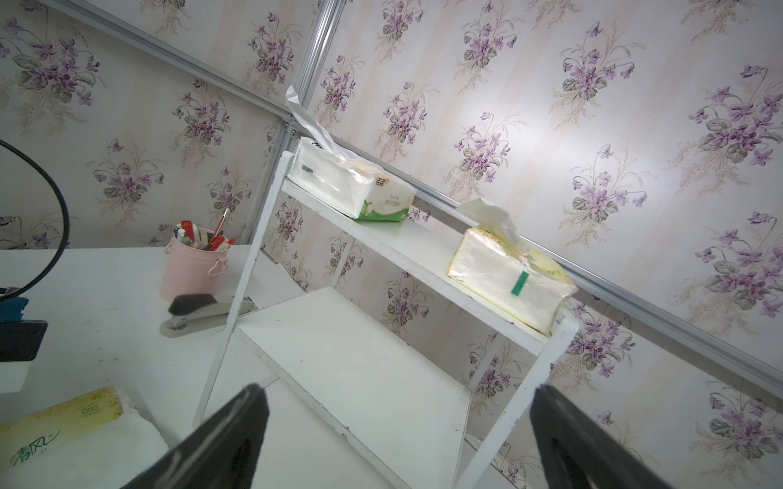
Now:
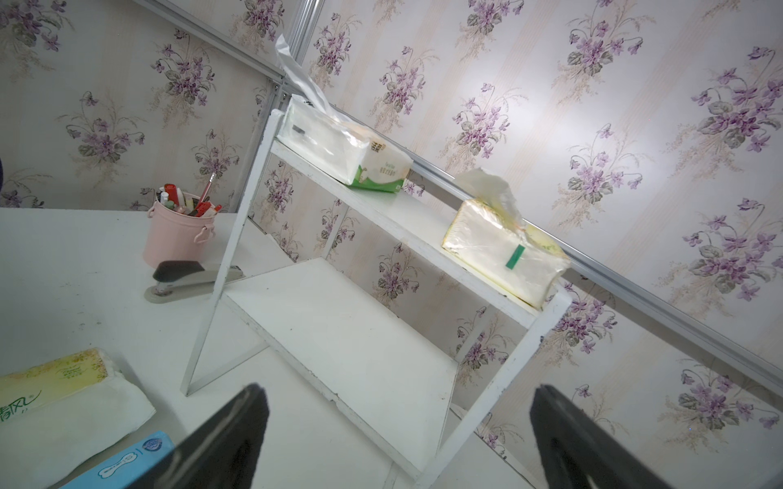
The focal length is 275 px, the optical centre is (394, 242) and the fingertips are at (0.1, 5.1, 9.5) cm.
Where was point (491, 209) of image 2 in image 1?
[494, 237]
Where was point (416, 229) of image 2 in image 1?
[421, 258]
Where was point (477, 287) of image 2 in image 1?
[483, 315]
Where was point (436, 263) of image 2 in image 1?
[441, 292]
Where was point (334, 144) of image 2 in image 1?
[340, 181]
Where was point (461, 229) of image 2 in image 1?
[465, 257]
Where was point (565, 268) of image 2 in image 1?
[571, 293]
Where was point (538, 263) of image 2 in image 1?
[543, 288]
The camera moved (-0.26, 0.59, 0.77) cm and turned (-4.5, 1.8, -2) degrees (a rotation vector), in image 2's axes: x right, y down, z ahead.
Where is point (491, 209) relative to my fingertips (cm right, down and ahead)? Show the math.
In image 1: (494, 237)
Lens distortion: small, but non-square pixels can throw off triangulation
Depth ≈ 22.7 cm
Right of the camera = (x - centre x) × depth / focal length = (491 - 394) × 22.7 / 275 = 8.0 cm
Down from the camera = (y - centre y) × depth / focal length = (209 - 242) × 22.7 / 275 = -2.7 cm
Offset = (right, down, depth) - fingertips = (8.0, -2.7, 22.7) - (0.1, 5.1, 9.5) = (7.9, -7.8, 13.2) cm
Would the fingertips close on that exact spot? no
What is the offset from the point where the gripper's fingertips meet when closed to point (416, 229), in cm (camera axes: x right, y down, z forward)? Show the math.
In image 1: (421, 258)
Lens distortion: small
With the camera's turn undone = (421, 258) rotated by (4.5, -1.8, 2) degrees = (412, 237)
Disparity in y = 237 - 229 = 8 px, too small to triangulate
Depth ≈ 25.0 cm
Right of the camera = (x - centre x) × depth / focal length = (416 - 394) × 25.0 / 275 = 2.0 cm
Down from the camera = (y - centre y) × depth / focal length = (229 - 242) × 25.0 / 275 = -1.2 cm
Offset = (right, down, depth) - fingertips = (2.0, -1.2, 25.0) - (0.1, 5.1, 9.5) = (1.9, -6.3, 15.5) cm
Would the fingertips close on that exact spot? no
